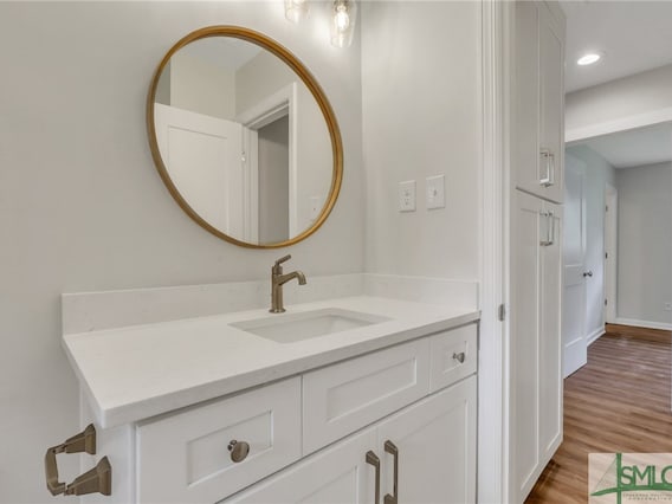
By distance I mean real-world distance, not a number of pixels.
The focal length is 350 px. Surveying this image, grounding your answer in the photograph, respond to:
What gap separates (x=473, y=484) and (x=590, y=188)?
393 cm

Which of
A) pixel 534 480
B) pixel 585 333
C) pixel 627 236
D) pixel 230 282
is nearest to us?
pixel 230 282

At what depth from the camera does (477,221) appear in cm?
124

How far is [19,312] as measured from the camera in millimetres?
833

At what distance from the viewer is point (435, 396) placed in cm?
105

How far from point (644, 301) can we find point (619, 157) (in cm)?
214

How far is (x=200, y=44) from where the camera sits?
1141mm

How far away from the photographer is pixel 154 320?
3.34 feet

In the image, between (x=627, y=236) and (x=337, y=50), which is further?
(x=627, y=236)

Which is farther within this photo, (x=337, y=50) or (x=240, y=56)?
(x=337, y=50)

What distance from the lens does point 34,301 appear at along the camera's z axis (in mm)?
852

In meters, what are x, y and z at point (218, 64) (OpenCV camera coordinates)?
(-0.40, -0.64, 1.19)

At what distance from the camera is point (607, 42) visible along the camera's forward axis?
7.35 feet

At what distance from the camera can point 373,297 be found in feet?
5.10

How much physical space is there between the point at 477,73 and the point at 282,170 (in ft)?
2.54

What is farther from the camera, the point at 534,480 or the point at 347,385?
the point at 534,480

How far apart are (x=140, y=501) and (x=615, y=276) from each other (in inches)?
259

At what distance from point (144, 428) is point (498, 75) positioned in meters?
1.36

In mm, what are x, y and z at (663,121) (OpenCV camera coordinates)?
(2260, -904, 2468)

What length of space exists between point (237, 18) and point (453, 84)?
31.8 inches

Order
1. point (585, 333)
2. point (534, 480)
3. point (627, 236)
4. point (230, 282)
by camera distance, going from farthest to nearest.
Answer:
point (627, 236) → point (585, 333) → point (534, 480) → point (230, 282)

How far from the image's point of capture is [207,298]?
1129 mm

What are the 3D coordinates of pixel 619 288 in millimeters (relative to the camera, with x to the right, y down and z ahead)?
(4262, 543, 5365)
